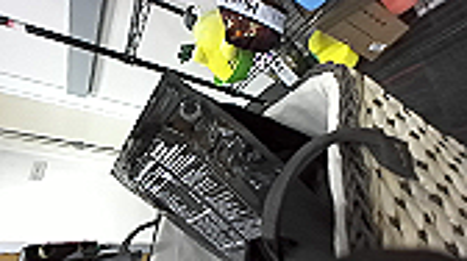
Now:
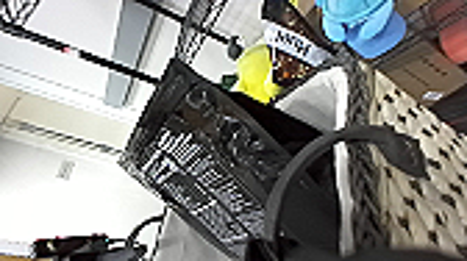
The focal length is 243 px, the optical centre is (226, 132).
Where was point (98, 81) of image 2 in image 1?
[58, 70]
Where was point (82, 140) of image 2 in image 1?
[52, 138]
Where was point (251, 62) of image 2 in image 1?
[207, 27]
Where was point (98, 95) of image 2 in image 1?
[58, 84]
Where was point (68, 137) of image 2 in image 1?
[35, 136]
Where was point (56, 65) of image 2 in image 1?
[8, 55]
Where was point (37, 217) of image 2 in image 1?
[13, 222]
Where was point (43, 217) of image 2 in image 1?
[19, 222]
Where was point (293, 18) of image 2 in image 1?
out of view
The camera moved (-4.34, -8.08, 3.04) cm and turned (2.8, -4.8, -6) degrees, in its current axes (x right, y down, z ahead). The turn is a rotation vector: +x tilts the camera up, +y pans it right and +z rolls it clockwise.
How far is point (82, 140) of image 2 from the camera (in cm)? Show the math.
Same point in image 1: (52, 138)
Lens distortion: small
With the camera's turn undone = (52, 138) rotated by (-2.8, 4.8, 6) degrees = (81, 133)
Parallax in y = 133 - 140 = -7 px, too small to triangulate
Estimated depth ~ 282.4 cm
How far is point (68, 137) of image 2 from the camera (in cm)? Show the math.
Same point in image 1: (35, 136)
Lens distortion: small
With the camera's turn undone = (35, 136) rotated by (-2.8, 4.8, 6) degrees = (66, 129)
Parallax in y = 129 - 137 = -8 px, too small to triangulate
Estimated depth ~ 274.9 cm
